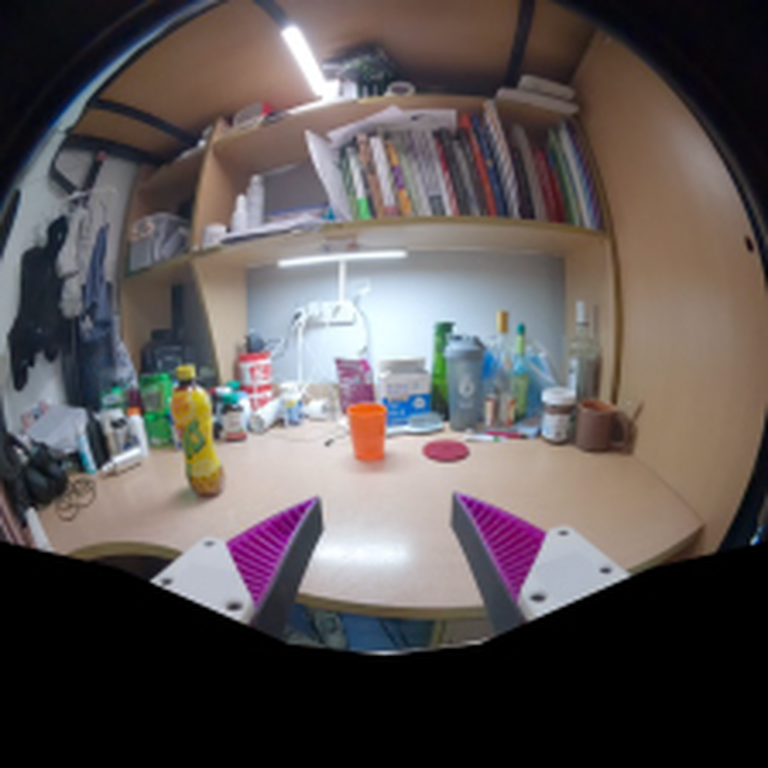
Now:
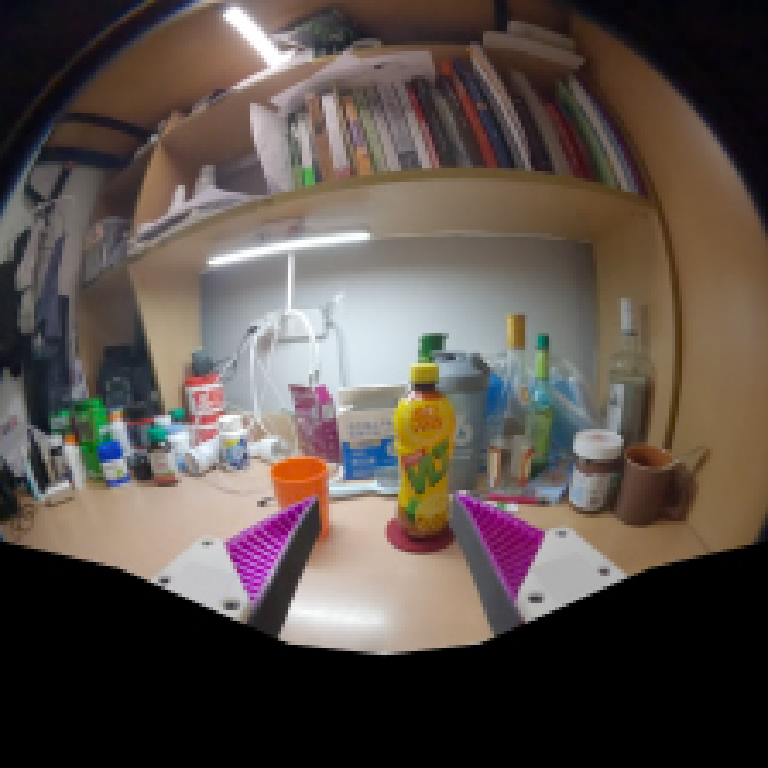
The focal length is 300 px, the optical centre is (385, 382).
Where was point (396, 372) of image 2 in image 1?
[410, 350]
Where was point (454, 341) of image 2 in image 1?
[460, 326]
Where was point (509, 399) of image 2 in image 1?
[497, 368]
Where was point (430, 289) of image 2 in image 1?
[437, 287]
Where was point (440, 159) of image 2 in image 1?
[458, 204]
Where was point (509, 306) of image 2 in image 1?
[499, 300]
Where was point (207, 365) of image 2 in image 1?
[259, 344]
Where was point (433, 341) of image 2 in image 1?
[445, 327]
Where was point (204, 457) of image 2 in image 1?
[268, 416]
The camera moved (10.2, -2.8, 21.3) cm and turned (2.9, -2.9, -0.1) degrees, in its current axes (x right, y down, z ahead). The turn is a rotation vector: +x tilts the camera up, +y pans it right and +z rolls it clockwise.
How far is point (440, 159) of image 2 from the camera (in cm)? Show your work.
Same point in image 1: (458, 204)
Lens distortion: too large to triangulate
Depth by eye ≈ 33.8 cm
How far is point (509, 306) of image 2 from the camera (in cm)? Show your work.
Same point in image 1: (499, 300)
Lens distortion: too large to triangulate
Depth by eye ≈ 67.4 cm
